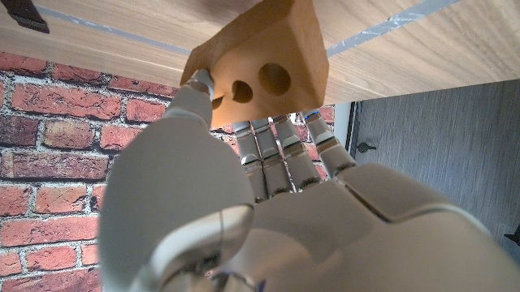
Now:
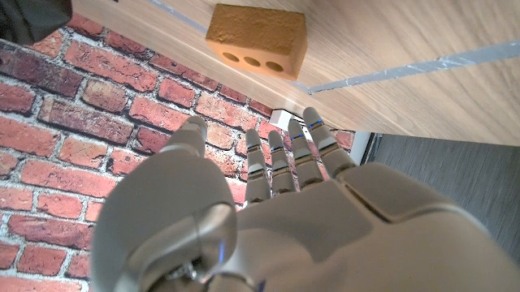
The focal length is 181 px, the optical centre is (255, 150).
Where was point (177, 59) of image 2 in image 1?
[138, 77]
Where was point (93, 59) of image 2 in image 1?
[44, 99]
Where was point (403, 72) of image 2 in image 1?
[360, 39]
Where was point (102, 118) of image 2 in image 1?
[72, 158]
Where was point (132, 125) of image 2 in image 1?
[107, 156]
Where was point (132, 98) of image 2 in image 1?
[100, 129]
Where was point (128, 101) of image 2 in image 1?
[96, 133]
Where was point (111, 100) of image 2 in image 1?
[77, 136]
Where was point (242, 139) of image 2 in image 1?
[225, 140]
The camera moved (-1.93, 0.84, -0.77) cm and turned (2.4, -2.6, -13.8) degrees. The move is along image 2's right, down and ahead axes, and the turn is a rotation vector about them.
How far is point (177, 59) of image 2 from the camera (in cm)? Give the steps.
Match in image 1: (138, 77)
Lens distortion: small, but non-square pixels can throw off triangulation
Depth ≈ 45.4 cm
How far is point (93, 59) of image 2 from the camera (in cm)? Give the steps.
Match in image 1: (44, 99)
Lens distortion: small, but non-square pixels can throw off triangulation
Depth ≈ 42.5 cm
